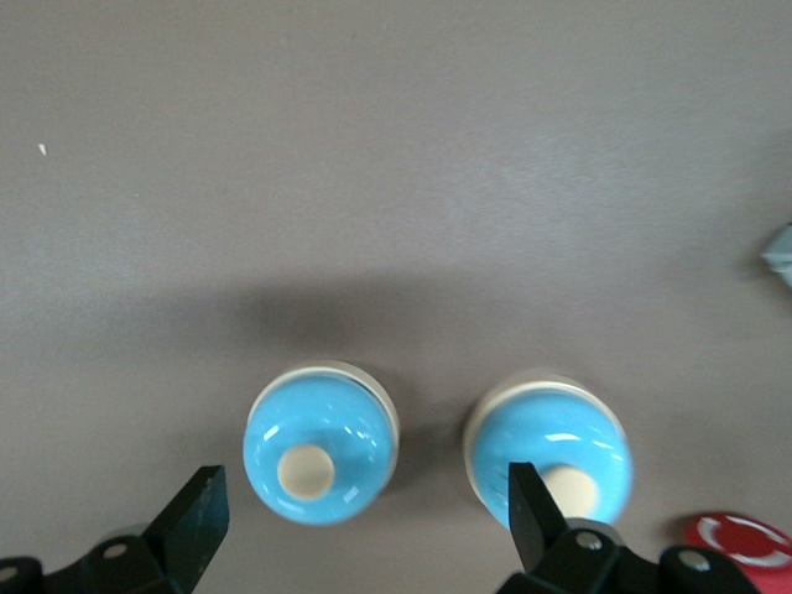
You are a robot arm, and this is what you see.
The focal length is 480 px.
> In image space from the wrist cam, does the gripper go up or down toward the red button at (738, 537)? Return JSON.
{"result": "down"}
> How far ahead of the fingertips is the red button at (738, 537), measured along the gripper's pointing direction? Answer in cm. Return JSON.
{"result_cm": 1.7}
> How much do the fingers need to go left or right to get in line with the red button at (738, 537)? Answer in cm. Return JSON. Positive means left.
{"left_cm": -14.4}
